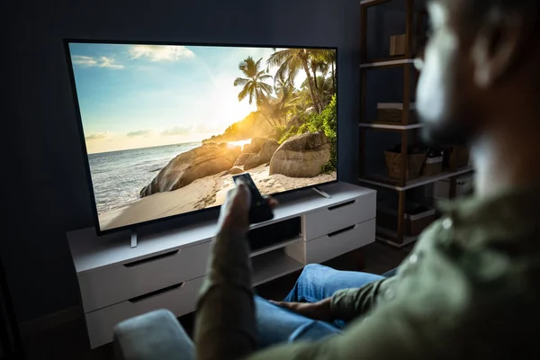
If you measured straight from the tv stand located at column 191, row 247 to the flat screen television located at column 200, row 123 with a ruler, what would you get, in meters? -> about 0.600 m
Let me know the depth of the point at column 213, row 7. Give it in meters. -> about 2.433 m
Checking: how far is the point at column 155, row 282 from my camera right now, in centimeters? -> about 204.2 cm
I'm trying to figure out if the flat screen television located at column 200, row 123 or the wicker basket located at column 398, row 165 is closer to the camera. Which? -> the flat screen television
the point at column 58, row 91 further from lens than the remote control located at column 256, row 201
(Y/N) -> Y
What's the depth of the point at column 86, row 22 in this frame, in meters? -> about 2.129 m
